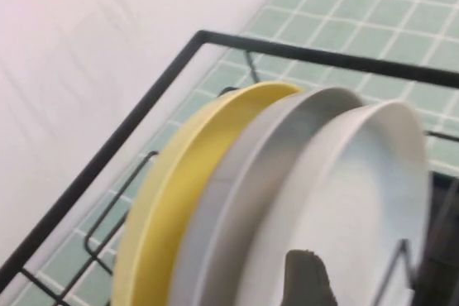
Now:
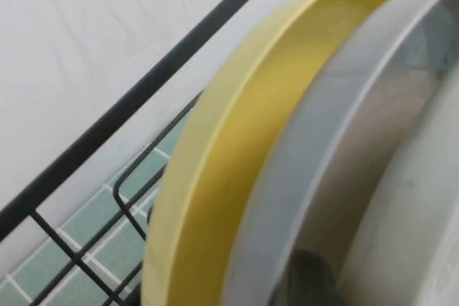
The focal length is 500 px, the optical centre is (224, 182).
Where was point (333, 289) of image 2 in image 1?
on the gripper
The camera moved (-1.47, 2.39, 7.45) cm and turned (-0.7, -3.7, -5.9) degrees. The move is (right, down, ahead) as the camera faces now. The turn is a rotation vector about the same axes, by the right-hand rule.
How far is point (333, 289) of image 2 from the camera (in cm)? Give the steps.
Match in image 1: it moves with the camera, so can't triangulate
Depth by eye ≈ 9.2 cm
